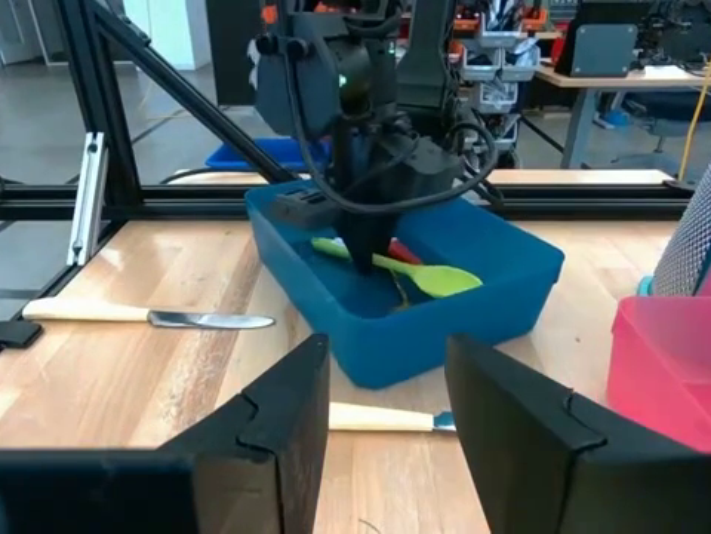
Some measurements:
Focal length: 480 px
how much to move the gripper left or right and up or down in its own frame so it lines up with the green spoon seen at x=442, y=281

7.4 centimetres right, 9.5 centimetres down

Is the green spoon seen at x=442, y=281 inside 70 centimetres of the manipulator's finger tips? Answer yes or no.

yes

